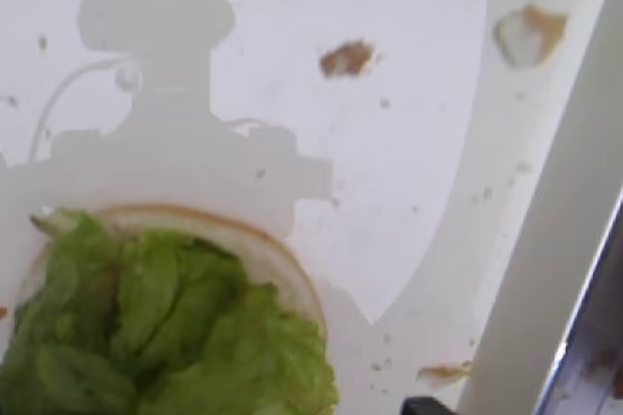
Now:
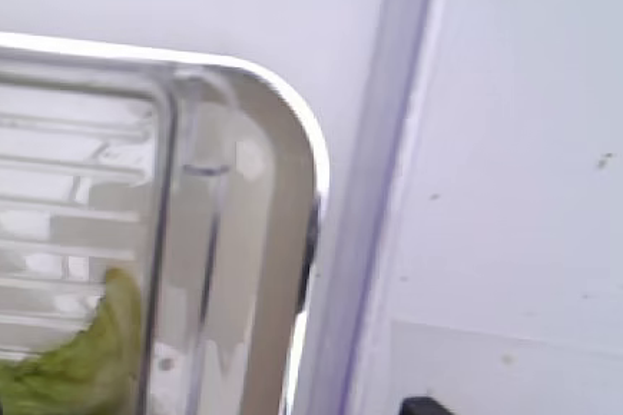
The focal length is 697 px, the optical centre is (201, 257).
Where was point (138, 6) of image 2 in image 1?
out of view
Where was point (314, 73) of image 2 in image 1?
out of view
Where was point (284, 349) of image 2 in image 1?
out of view
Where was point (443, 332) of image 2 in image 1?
out of view
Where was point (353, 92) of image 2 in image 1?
out of view
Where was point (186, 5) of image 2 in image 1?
out of view
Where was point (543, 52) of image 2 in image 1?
out of view
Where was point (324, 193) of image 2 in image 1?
out of view
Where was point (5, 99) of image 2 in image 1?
out of view
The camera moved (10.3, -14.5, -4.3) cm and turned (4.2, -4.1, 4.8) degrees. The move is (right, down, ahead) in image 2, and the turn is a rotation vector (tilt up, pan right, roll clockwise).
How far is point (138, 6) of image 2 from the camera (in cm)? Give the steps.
In image 1: out of view, so can't triangulate
Depth ≈ 18.8 cm
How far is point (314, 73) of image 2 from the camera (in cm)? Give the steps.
In image 1: out of view, so can't triangulate
Depth ≈ 19.3 cm
